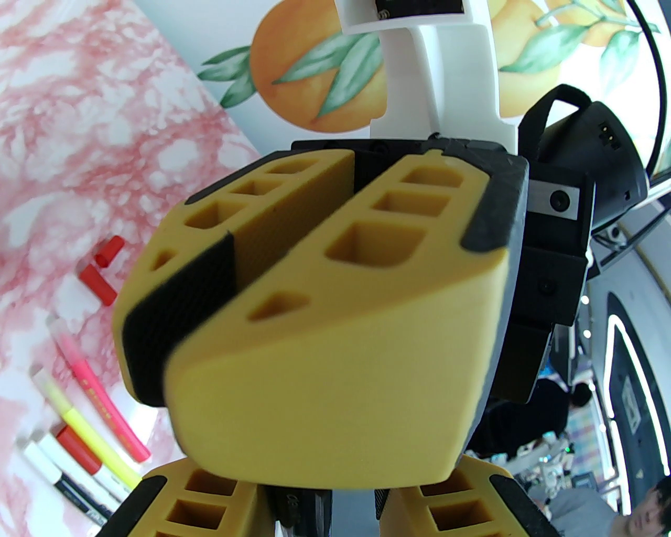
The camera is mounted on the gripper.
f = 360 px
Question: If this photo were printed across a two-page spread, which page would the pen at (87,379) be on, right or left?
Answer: left

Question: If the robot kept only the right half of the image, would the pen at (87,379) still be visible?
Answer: no

